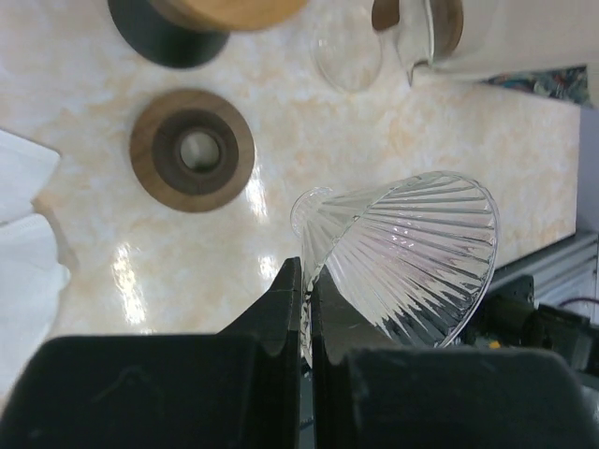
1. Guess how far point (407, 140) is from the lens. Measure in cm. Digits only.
41.8
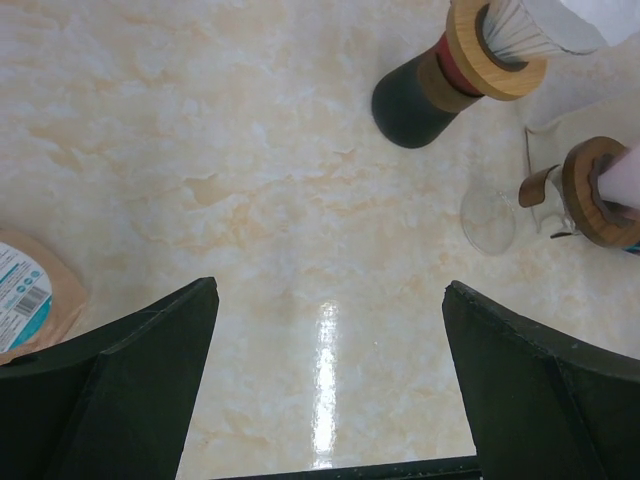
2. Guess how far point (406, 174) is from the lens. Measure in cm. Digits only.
43.6
